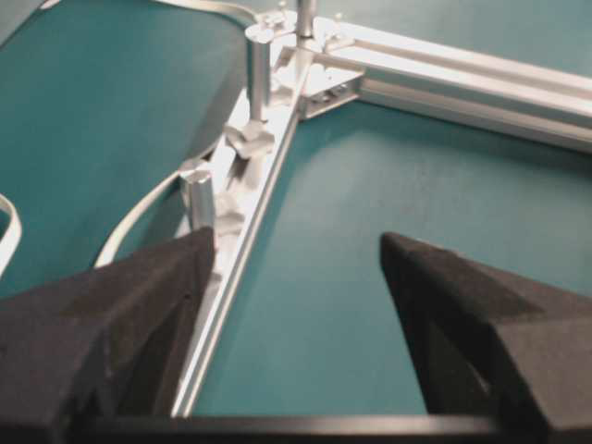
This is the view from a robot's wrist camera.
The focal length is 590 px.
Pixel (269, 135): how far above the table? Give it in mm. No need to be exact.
It's 35 millimetres up.
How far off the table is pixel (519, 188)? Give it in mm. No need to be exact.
It's 0 millimetres up.
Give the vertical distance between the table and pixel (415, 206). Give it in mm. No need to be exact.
Its height is 0 millimetres.
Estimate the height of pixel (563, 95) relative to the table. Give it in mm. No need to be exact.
It's 28 millimetres up.
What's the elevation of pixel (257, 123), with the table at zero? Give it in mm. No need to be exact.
Its height is 33 millimetres.
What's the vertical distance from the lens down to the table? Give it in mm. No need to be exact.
The camera is at 250 millimetres.
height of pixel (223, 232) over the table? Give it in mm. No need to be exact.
Its height is 32 millimetres.
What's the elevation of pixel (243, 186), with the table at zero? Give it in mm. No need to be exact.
It's 30 millimetres up.
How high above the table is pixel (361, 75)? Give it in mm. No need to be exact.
It's 24 millimetres up.
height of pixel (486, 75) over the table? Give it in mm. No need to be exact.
Its height is 28 millimetres.
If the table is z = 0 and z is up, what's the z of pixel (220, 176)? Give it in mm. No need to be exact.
It's 30 millimetres up.
